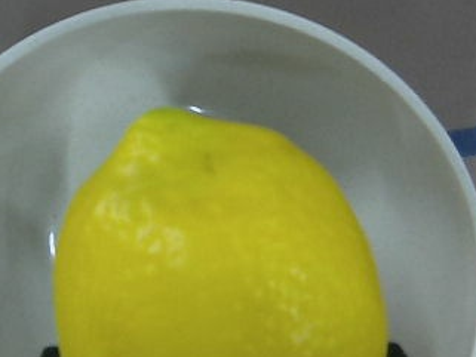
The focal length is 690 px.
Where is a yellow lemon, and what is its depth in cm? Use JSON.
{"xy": [218, 308], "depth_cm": 11.7}
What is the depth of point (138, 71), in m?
0.21
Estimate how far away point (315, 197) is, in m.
0.13
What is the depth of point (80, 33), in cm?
17.1
